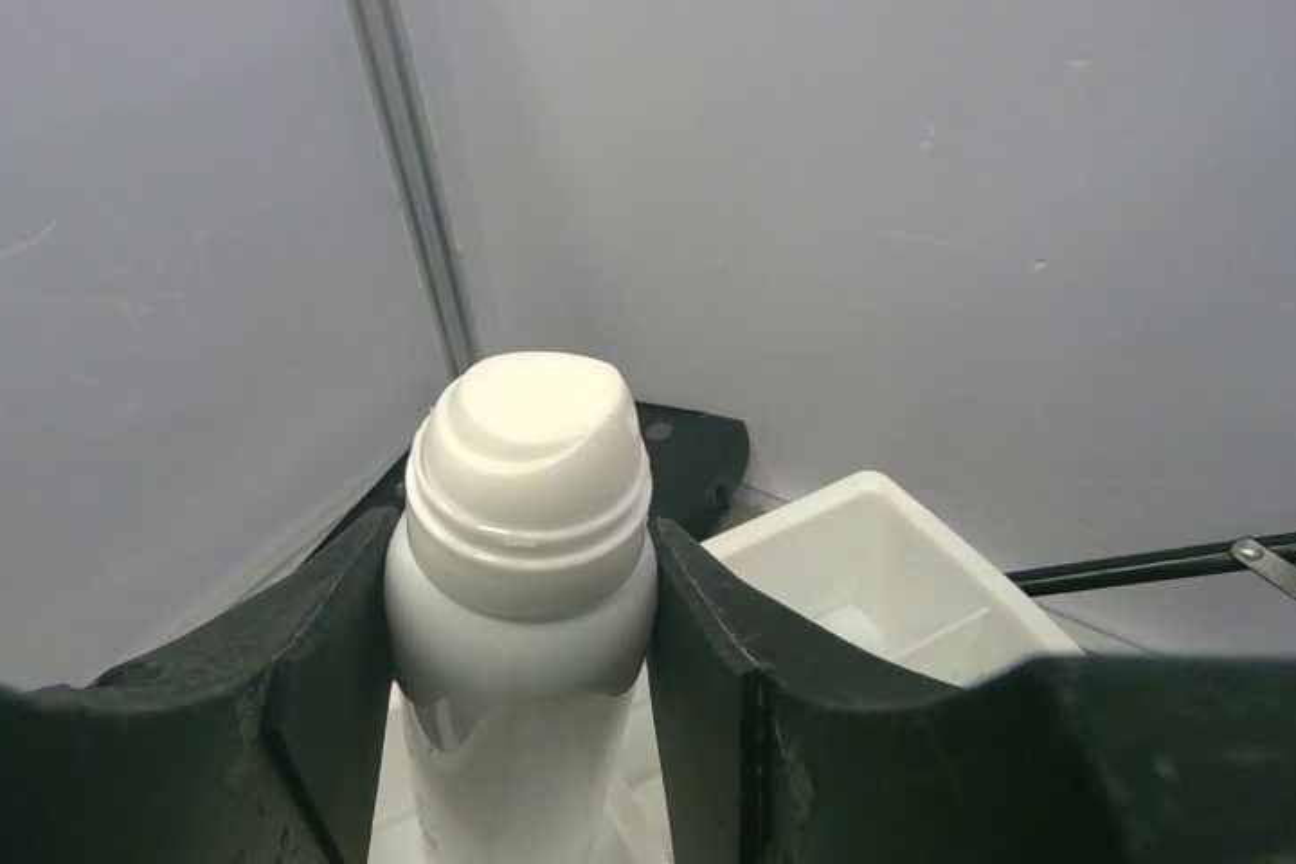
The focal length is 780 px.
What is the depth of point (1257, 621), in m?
0.439
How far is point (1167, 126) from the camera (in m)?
0.338
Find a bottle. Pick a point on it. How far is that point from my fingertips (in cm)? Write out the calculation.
Where the fingertips would meet: at (520, 536), depth ≈ 14.9 cm
Bottle: at (521, 562), depth ≈ 10.1 cm
Forward = object depth - fingertip depth = 10.1 - 14.9 = -4.8 cm
Right of the fingertips ≈ 0.1 cm
Down from the fingertips ≈ -0.2 cm
Distance = √(forward² + right² + down²) = √((-4.8)² + 0.1² + (-0.2)²) = 4.8 cm
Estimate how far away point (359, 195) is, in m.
0.663
